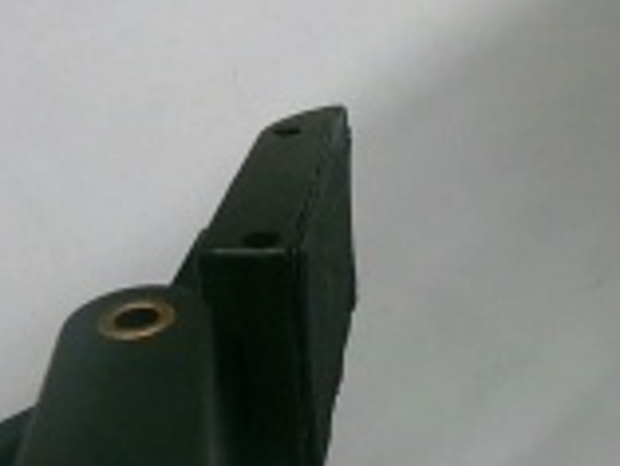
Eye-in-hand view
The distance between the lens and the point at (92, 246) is 7.3 inches.
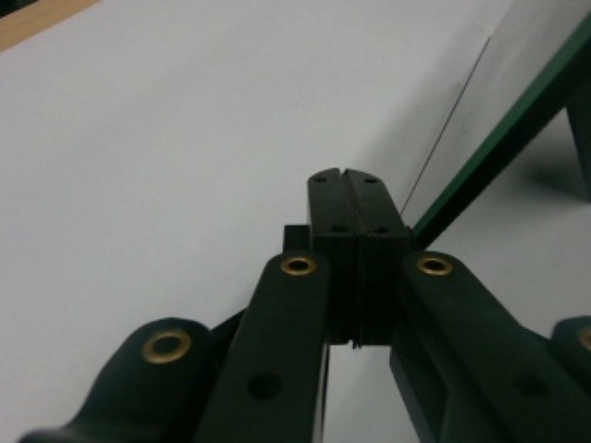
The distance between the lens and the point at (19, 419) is 5.2 inches.
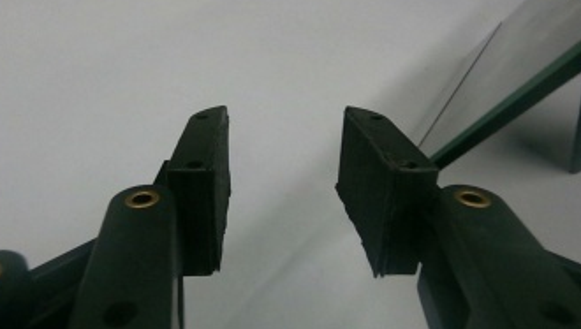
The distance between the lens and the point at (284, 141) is 7.4 inches.
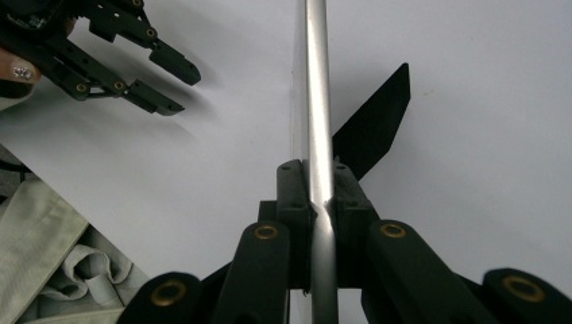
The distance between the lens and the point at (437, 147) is 9.1 inches.
